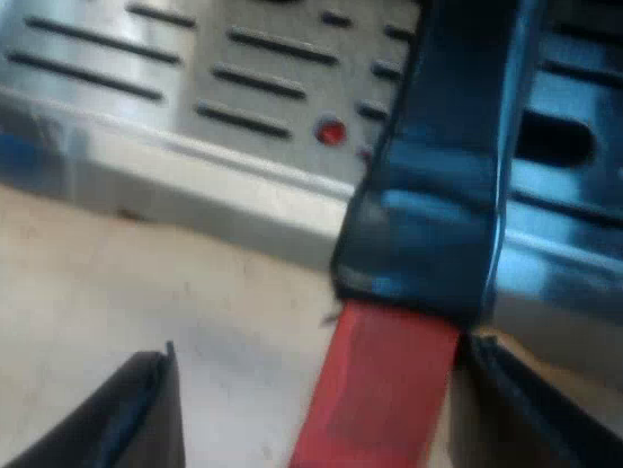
Operator: Looking at this photo, is point x=314, y=291 or point x=560, y=140 farther from where the picture was taken?
Robot: point x=314, y=291
Operator: Depth to point x=97, y=177, please. No need to be exact.
Robot: around 256 mm
Operator: Tell me which of point x=558, y=42 and point x=206, y=325 sits nearer to the lens.
Robot: point x=558, y=42
Operator: From this vantage point, how far off is point x=219, y=122? No need to be exact.
Robot: around 242 mm
Operator: What depth would a depth sensor at the camera report for point x=161, y=105? No need to be exact.
Robot: around 247 mm
